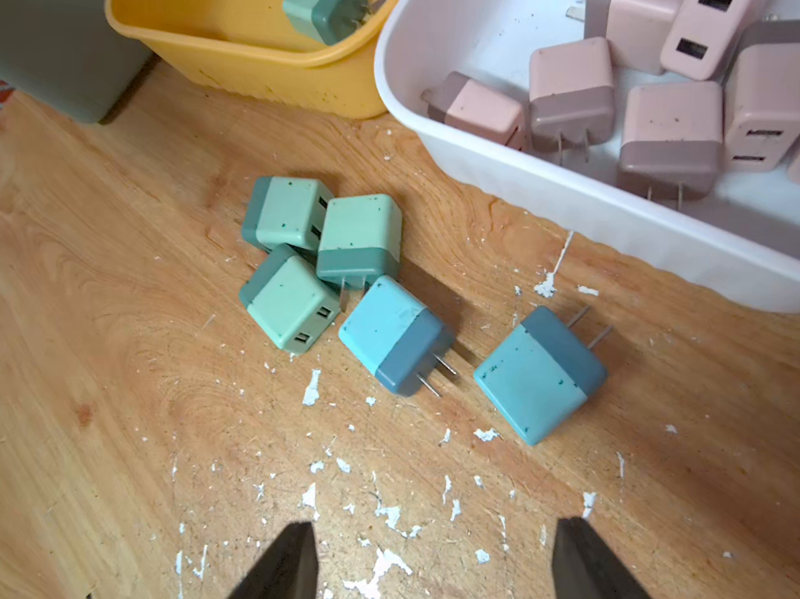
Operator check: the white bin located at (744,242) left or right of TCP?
right
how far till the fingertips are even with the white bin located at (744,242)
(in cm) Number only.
7.0
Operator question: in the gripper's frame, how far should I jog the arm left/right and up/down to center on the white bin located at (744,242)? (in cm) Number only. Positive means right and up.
(10.0, 4.2)
